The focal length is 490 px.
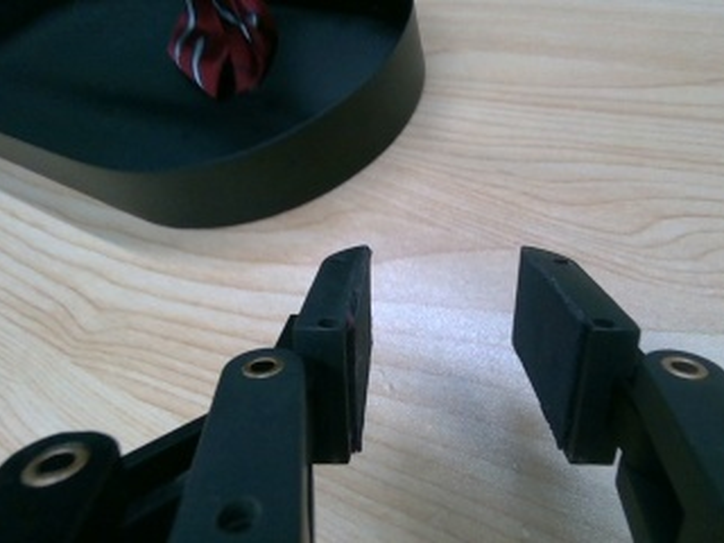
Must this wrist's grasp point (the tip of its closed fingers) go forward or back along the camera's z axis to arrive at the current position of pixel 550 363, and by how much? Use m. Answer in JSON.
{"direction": "back", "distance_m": 0.029}

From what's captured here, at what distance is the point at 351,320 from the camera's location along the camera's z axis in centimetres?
7.7

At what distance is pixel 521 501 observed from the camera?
0.110 m

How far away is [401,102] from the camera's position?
184 mm

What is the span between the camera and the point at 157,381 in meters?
0.155

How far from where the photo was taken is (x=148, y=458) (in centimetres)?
6.5

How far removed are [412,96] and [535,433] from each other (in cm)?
13.4

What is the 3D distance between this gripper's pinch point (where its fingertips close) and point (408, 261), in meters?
0.046

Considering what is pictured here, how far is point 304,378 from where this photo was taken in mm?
69

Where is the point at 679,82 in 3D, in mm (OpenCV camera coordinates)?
(117, -70, 171)

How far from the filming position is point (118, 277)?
0.606 feet

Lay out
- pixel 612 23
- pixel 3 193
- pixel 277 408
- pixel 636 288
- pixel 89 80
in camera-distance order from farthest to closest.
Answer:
pixel 89 80
pixel 3 193
pixel 612 23
pixel 636 288
pixel 277 408

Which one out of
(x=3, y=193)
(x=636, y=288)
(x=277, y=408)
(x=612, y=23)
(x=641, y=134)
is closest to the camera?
(x=277, y=408)

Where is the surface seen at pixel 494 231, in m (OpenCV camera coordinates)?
(0.043, -0.013, 0.154)

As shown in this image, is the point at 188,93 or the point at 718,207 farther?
the point at 188,93

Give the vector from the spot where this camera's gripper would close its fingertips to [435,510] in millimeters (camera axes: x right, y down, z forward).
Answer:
(-1, 50, 3)

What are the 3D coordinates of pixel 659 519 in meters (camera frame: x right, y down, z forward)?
(0.038, 0.031, 0.059)

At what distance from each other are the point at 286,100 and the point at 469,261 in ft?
0.396

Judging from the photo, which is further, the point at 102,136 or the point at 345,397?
the point at 102,136

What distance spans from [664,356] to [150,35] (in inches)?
12.27

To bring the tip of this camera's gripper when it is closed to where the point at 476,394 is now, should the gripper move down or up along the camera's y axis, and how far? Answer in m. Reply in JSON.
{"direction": "down", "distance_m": 0.026}

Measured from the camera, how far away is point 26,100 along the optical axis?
278mm

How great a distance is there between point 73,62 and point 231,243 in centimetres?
19.4

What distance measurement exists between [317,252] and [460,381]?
0.217 ft

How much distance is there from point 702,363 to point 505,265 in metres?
0.082

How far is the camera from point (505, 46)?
0.208 meters

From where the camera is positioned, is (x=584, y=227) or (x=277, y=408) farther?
(x=584, y=227)
